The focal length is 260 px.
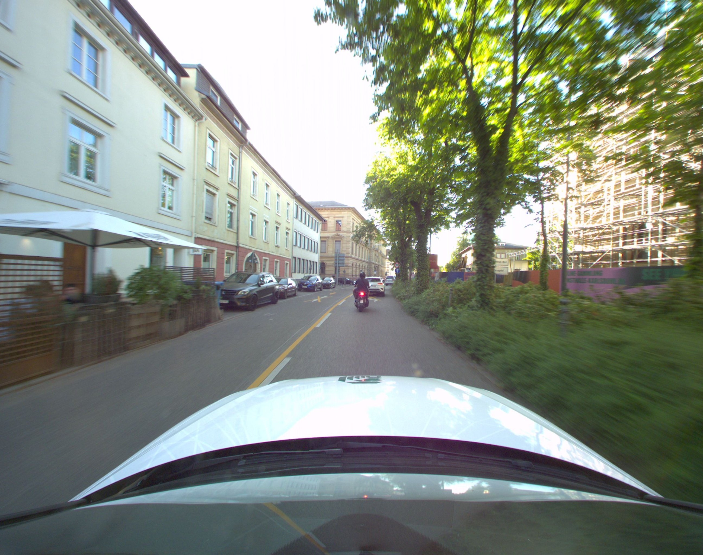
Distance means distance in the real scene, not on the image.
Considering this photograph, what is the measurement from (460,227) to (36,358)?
866cm

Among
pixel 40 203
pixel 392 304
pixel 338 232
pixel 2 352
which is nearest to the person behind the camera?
pixel 2 352

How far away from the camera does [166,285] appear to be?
6.22 m

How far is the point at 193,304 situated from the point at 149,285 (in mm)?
1719

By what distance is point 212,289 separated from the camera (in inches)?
353

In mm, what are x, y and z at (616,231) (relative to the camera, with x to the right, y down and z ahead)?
(21899, -3727, 22155)

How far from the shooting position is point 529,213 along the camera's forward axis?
12999mm

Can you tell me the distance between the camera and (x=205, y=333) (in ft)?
23.5

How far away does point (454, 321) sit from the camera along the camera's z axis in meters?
5.34

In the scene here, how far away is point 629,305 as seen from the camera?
5.36m

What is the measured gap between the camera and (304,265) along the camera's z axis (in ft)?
124

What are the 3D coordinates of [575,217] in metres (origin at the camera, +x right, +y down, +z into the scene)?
(18.48, -4.89, 22.23)

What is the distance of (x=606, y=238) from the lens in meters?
23.0

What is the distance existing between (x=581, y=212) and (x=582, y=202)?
10.7ft

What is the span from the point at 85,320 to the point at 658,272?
15.3 m

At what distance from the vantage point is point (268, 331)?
727cm

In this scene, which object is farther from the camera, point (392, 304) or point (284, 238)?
point (284, 238)

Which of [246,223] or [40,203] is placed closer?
[40,203]

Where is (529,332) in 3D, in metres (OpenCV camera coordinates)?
(2.88, 0.92, 4.38)

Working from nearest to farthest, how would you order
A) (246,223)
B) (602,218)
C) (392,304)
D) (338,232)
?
(392,304)
(246,223)
(602,218)
(338,232)

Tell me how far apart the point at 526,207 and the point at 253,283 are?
14.0 meters

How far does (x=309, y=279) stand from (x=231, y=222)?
30.4 ft

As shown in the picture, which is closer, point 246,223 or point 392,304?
point 392,304
